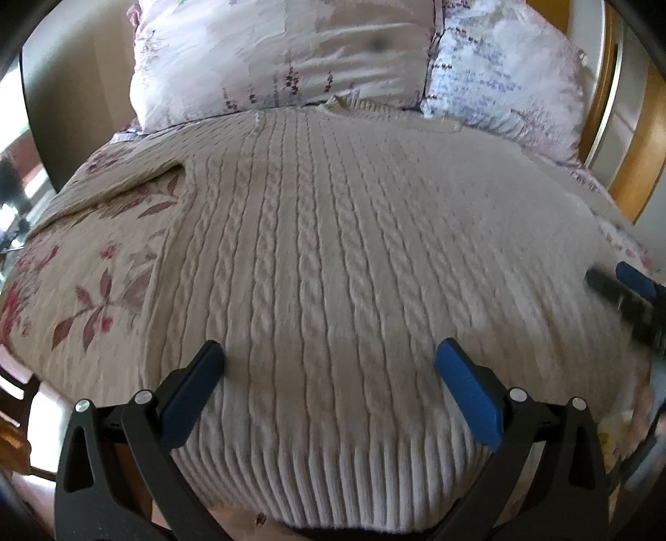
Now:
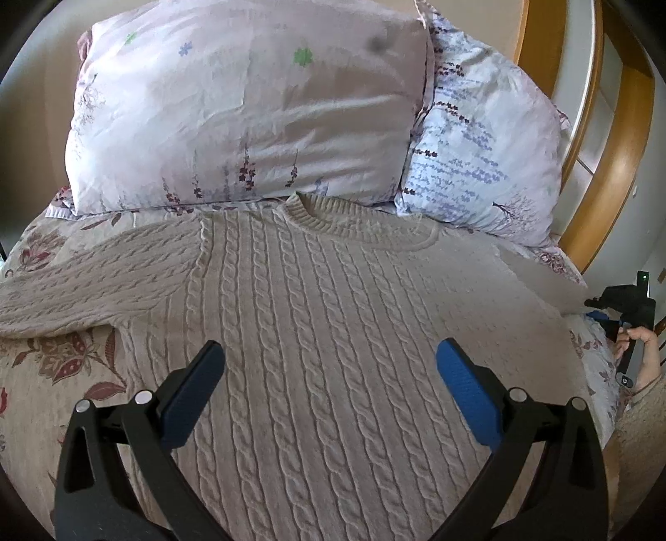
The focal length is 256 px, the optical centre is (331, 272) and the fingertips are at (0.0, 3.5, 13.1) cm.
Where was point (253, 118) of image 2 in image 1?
[294, 39]
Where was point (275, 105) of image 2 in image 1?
[310, 29]
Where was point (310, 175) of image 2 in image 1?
[343, 81]
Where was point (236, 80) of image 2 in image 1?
[278, 15]
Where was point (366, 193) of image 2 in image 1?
[393, 97]
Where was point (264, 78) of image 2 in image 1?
[299, 11]
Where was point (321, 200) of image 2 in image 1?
[355, 101]
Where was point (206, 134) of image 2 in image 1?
[259, 52]
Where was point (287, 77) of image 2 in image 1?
[316, 11]
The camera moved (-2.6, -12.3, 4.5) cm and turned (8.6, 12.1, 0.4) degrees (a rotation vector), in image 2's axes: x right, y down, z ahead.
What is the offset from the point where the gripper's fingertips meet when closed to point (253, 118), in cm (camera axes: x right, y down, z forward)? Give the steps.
Same point in image 1: (294, 39)
Lens distortion: too large to triangulate
Depth by eye ≈ 23.2 cm
Right of the camera ≈ -8.5 cm
Down from the camera ≈ -16.6 cm
From the fingertips = (right, down, depth) − fingertips = (-8.5, -16.6, 23.2) − (0.0, 3.5, 13.1) = (-8.5, -20.1, 10.1) cm
Between the fingers? no
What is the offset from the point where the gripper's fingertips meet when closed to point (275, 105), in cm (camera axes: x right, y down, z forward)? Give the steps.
Same point in image 1: (310, 29)
Lens distortion: too large to triangulate
Depth by eye ≈ 23.0 cm
Right of the camera ≈ -6.1 cm
Down from the camera ≈ -18.1 cm
From the fingertips = (right, down, depth) − fingertips = (-6.1, -18.1, 23.0) − (0.0, 3.5, 13.1) = (-6.1, -21.6, 9.9) cm
Between the fingers? no
